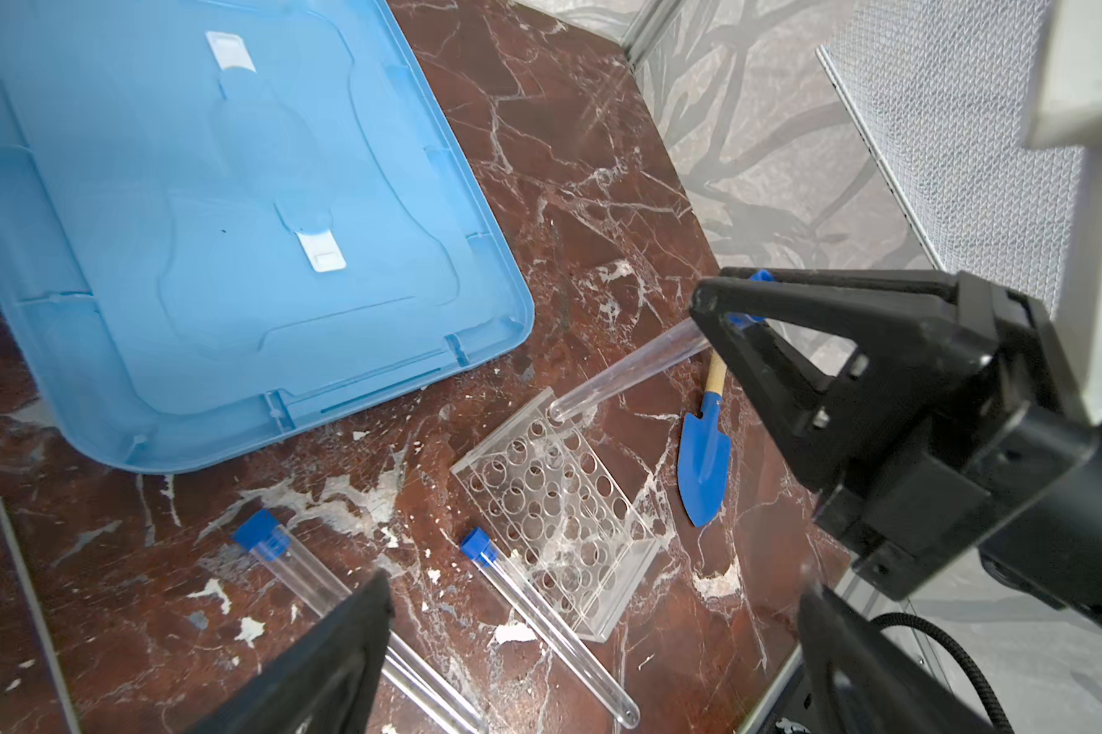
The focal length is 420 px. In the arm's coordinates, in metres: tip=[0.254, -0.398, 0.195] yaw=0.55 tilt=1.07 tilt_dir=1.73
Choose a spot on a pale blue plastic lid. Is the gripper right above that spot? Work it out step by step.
Pale blue plastic lid: at (193, 224)
Going straight down, the gripper lands at: (396, 606)
Offset right in the image ≈ -0.140 m
Offset up in the image ≈ 0.173 m
Image right, in the arm's axes = (cos(yaw), sin(yaw)) = (cos(0.55), sin(0.55)) = (0.853, 0.523)
Image up, in the arm's axes = (-sin(yaw), cos(yaw)) = (-0.523, 0.853)
Move = offset right · image right + offset up · image up = -0.140 · (0.853, 0.523) + 0.173 · (-0.523, 0.853) = (-0.210, 0.074) m
New position = tip + move = (0.254, -0.398) + (-0.210, 0.074) = (0.044, -0.324) m
Length of the move = √((-0.210)² + 0.074²) = 0.223 m
Lined up (within 0.02 m)? 0.223 ≥ 0.02, so no
